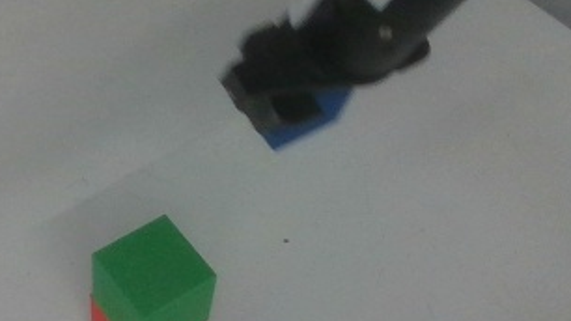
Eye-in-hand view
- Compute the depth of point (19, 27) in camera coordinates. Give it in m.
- 0.700 meters
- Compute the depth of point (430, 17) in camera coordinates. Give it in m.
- 0.336 meters
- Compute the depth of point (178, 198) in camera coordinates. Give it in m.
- 0.609 meters
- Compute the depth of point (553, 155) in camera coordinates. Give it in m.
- 0.680 meters
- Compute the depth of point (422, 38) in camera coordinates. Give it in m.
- 0.359 meters
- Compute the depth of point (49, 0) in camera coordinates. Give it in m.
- 0.725 meters
